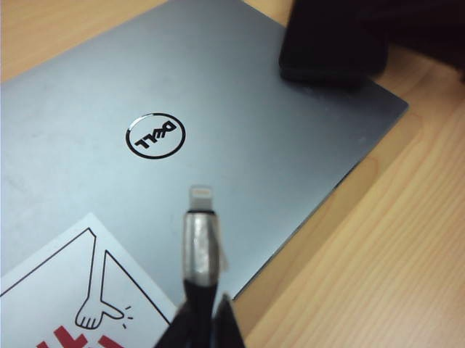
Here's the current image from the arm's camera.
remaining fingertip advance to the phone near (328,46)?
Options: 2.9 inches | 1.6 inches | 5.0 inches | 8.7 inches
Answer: 8.7 inches
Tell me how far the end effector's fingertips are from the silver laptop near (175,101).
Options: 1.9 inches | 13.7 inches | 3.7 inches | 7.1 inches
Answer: 7.1 inches
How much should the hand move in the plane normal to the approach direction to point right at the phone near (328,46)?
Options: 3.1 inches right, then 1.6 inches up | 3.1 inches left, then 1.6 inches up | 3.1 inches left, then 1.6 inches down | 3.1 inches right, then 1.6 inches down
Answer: 3.1 inches right, then 1.6 inches up
